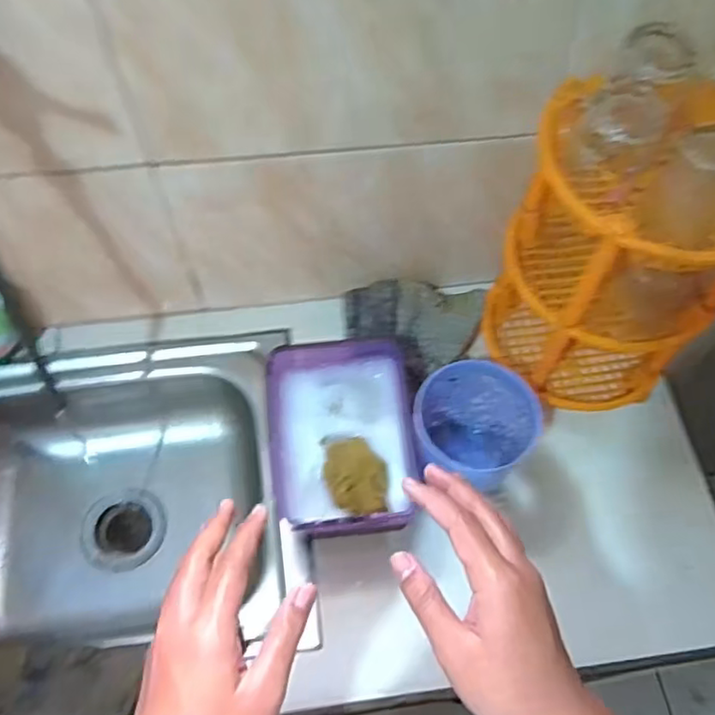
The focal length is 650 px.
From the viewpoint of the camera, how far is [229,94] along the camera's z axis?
600 millimetres

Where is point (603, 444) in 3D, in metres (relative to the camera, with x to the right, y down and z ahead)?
(0.289, 0.105, 0.738)

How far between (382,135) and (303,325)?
0.280 metres

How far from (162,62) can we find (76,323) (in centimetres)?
43.1

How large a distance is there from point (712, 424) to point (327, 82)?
0.910m

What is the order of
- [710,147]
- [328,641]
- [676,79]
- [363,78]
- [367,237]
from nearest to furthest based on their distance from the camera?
[710,147] → [676,79] → [363,78] → [328,641] → [367,237]

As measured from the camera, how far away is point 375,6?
0.559 m

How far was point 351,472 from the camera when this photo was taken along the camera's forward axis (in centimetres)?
67.8

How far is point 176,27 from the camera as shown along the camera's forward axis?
54.7cm

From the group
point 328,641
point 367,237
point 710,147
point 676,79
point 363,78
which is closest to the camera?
point 710,147

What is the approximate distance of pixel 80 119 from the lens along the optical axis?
612 millimetres

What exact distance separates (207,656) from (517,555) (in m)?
0.200

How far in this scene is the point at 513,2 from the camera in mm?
573

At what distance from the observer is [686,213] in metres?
0.521

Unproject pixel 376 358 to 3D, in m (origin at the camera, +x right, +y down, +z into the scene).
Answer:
(0.025, 0.006, 0.748)

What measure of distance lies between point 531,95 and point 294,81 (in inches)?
8.97

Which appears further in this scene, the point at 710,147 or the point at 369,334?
the point at 369,334

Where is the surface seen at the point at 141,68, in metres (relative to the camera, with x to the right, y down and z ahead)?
(-0.181, -0.241, 0.578)

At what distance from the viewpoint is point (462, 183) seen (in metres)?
0.799

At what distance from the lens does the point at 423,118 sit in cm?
64.7

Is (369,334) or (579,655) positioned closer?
(579,655)

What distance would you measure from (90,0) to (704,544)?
2.592 feet
